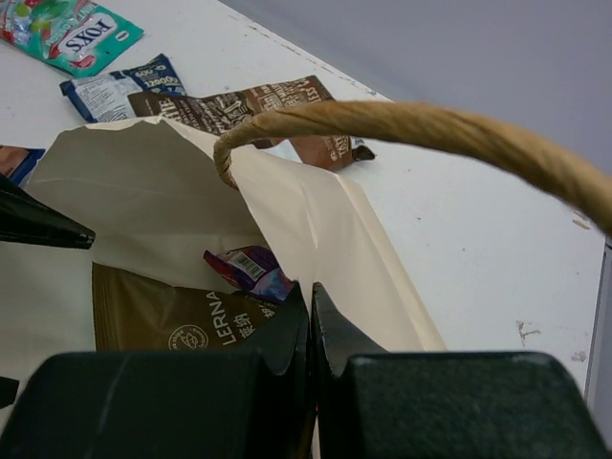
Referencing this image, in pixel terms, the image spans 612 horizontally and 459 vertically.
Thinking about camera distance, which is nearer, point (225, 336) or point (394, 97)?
point (225, 336)

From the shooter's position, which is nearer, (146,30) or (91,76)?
(91,76)

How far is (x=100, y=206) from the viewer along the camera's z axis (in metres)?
0.22

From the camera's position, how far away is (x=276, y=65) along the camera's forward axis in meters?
0.61

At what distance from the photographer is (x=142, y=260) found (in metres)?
0.27

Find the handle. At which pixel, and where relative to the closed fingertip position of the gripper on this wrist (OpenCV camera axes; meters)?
[430,129], offset (0.021, -0.035, -0.088)

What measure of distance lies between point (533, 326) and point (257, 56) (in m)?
0.58

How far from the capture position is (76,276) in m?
0.25

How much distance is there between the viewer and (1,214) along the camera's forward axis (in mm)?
139

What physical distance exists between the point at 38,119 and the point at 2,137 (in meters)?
0.05

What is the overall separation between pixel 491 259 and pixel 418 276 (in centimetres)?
12.4

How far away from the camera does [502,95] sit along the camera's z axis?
0.58 meters

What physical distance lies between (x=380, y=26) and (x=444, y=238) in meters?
0.35

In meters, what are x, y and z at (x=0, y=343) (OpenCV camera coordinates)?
(-0.193, 0.067, 0.229)

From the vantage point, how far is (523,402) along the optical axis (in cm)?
3.0

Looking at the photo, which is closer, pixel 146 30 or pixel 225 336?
pixel 225 336

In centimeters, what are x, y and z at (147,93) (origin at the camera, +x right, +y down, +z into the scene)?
(-19.5, -16.7, 43.8)

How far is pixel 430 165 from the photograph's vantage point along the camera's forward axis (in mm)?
589
